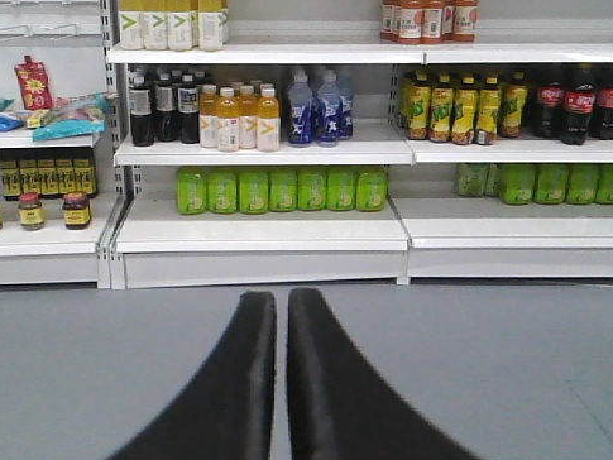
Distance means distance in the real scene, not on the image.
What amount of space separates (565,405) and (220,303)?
0.935 metres

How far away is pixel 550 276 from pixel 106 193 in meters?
1.451

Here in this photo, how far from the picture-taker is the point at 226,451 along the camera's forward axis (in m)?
0.069

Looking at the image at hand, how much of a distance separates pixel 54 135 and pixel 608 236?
1.671 meters

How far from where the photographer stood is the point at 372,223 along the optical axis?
2.006 m

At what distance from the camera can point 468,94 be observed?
186.4 centimetres

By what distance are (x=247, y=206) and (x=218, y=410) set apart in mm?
1954

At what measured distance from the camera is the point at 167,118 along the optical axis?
1862 mm

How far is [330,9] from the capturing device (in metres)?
1.987

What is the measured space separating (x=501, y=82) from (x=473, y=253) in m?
0.537

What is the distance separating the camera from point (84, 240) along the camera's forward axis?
6.109 feet

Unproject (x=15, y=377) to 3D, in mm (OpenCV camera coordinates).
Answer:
(-720, 364, 1563)

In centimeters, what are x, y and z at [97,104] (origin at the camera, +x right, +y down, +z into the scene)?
(-65.3, -39.3, 191.3)

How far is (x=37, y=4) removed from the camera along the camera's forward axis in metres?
1.872

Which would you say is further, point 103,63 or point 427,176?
point 427,176

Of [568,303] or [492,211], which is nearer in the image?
[568,303]

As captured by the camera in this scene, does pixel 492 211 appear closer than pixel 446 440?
No

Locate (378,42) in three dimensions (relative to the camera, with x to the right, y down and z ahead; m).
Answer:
(0.221, -0.577, 1.901)

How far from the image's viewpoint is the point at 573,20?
6.782 feet

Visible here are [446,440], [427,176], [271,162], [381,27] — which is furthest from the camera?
[427,176]

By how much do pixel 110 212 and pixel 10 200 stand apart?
33.0cm

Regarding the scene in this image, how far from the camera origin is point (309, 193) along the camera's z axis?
2025 mm

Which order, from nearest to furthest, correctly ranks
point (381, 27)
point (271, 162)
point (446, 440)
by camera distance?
point (446, 440) → point (271, 162) → point (381, 27)
